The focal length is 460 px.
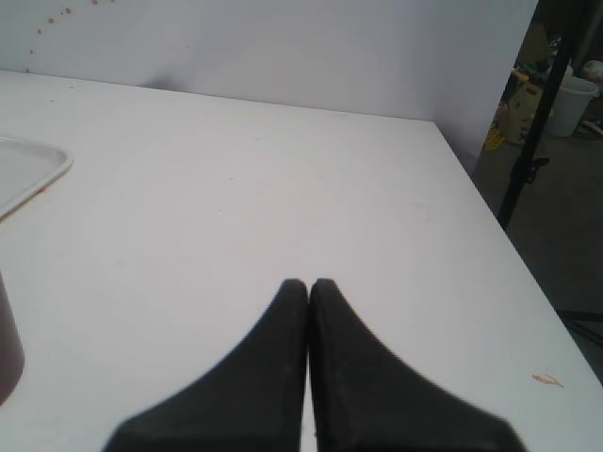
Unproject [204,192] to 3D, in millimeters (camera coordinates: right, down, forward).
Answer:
(-102, -16, 492)

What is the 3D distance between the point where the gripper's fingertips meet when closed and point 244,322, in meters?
0.238

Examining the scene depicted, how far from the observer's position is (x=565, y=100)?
9.433 ft

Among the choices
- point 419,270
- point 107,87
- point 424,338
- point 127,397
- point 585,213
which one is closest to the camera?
point 127,397

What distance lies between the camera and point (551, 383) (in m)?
0.334

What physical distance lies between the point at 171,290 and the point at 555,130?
3.189 metres

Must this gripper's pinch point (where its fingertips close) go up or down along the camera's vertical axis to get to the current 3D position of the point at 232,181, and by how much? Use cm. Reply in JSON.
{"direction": "up", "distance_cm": 6.3}

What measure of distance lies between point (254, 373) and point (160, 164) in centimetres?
49.0

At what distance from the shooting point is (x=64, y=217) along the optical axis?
0.427 m

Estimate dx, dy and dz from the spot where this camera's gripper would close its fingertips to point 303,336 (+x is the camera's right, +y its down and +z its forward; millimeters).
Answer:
(-1, -8, -28)

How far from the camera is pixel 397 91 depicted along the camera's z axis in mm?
731

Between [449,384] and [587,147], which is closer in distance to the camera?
[449,384]

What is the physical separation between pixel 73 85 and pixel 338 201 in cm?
45.6

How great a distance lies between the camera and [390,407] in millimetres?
61

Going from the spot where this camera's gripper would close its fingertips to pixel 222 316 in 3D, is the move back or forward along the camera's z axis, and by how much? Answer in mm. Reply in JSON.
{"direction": "forward", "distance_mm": 230}

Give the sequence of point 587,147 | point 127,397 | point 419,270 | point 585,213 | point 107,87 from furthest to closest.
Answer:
point 587,147, point 585,213, point 107,87, point 419,270, point 127,397

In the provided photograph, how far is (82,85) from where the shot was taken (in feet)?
2.297

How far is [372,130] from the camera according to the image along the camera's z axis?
70.1cm

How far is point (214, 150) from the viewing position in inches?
22.73

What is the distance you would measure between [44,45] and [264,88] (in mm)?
325

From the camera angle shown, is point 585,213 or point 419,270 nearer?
point 419,270

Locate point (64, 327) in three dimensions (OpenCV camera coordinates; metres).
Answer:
(-0.164, 0.083, 0.325)

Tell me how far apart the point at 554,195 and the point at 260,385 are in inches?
97.83

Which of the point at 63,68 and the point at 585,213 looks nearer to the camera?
the point at 63,68

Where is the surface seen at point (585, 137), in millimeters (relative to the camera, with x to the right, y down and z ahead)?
(1824, -453, 3007)

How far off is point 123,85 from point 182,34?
126 mm

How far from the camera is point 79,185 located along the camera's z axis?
47.4cm
